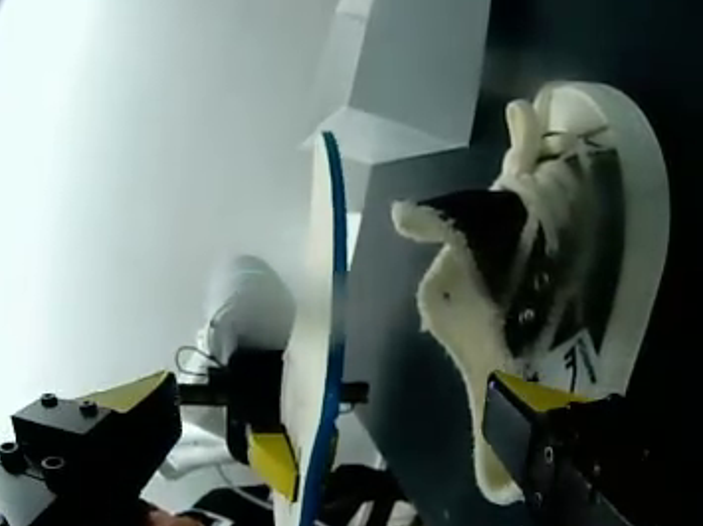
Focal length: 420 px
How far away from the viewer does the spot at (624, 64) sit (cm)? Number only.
21.9
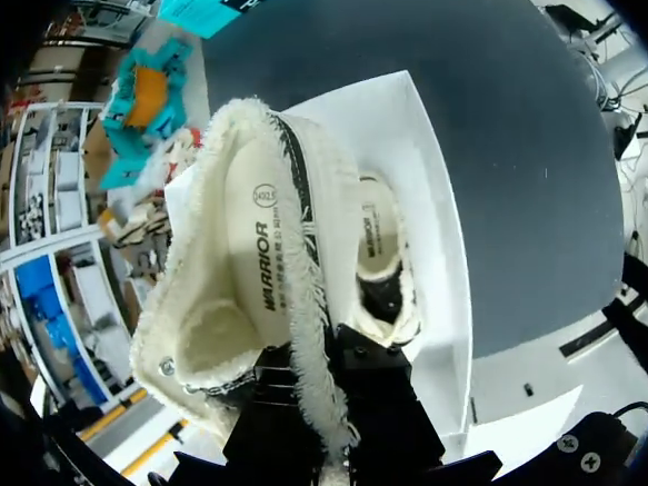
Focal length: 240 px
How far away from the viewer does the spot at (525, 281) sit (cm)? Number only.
24.4
